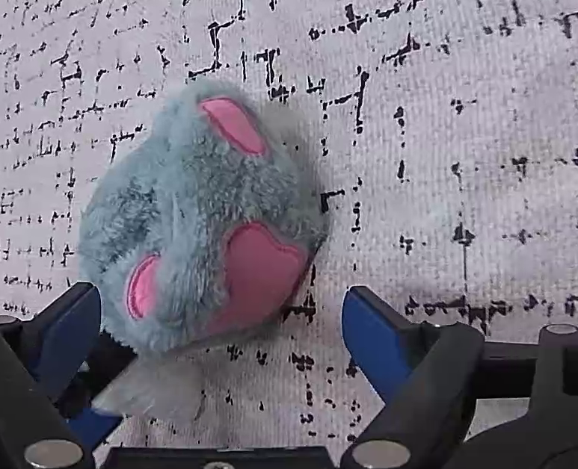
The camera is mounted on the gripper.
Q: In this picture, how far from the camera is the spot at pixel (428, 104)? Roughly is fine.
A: The image puts the spot at pixel (428, 104) at a depth of 18 centimeters.
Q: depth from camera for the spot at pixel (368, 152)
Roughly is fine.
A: The depth of the spot at pixel (368, 152) is 19 centimeters.
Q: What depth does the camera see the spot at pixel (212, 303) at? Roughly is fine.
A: The distance between the lens and the spot at pixel (212, 303) is 17 centimeters.
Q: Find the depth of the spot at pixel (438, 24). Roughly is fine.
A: Seen from the camera, the spot at pixel (438, 24) lies at a depth of 18 centimeters.
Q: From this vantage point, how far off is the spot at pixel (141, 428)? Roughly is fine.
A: The depth at the spot at pixel (141, 428) is 27 centimeters.
